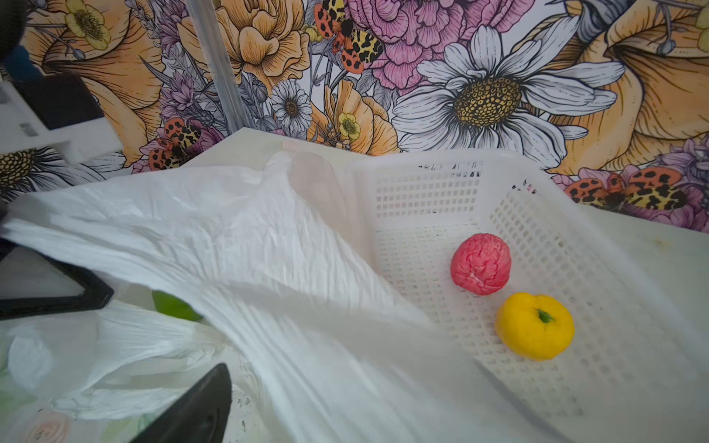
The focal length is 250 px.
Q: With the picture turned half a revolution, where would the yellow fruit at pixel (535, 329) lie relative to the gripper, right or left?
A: left
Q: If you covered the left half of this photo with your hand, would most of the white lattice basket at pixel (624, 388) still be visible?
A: yes
